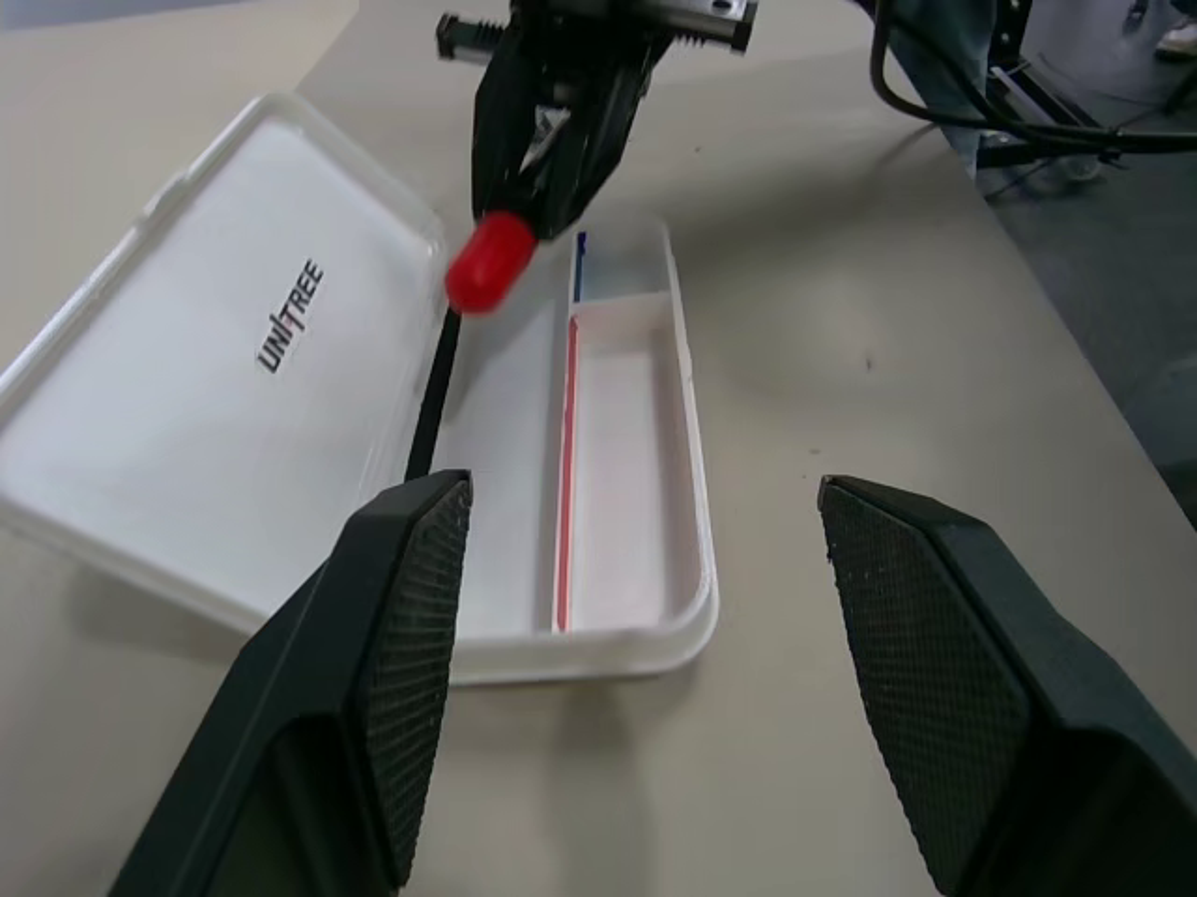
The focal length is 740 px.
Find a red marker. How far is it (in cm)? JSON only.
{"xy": [500, 247], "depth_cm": 21.0}
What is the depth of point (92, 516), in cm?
14.5
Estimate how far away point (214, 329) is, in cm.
19.2
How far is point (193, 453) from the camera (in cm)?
17.0
